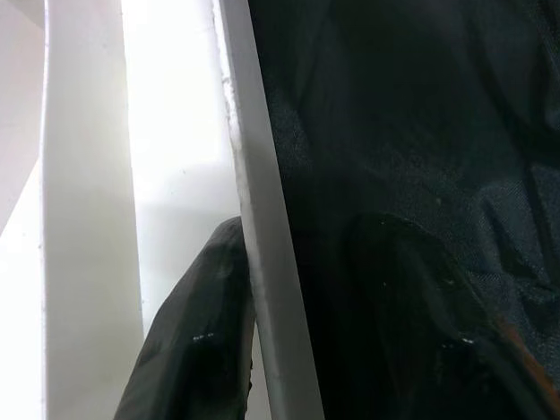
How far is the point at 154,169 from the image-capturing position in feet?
0.509

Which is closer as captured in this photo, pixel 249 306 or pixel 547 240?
pixel 249 306

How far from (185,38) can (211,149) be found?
0.197ft

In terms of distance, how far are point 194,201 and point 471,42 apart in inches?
4.30

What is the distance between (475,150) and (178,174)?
0.354 feet

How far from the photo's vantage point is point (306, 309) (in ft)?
0.333

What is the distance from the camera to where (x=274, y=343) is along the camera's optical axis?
0.237 ft

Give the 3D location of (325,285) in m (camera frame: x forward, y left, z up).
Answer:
(0.103, -0.013, -0.021)

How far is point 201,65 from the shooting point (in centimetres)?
15.6

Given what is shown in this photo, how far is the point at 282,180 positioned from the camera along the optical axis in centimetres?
11.7

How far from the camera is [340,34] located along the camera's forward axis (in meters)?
0.120

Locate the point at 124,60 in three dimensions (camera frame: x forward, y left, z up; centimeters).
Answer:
(17.5, 7.5, 7.2)

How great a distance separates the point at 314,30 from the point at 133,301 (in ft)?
0.386

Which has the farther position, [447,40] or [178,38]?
[178,38]

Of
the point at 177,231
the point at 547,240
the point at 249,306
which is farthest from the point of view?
the point at 177,231

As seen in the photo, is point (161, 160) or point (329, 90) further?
point (161, 160)

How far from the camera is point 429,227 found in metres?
0.102

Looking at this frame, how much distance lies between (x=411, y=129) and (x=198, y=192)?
0.081m

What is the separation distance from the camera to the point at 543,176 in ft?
0.319

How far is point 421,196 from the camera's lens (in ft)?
0.344

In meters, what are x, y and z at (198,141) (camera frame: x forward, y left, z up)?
(0.148, 0.033, 0.028)

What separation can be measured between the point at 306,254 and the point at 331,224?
1.2 centimetres

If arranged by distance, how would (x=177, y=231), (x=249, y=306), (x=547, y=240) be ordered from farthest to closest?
(x=177, y=231), (x=547, y=240), (x=249, y=306)
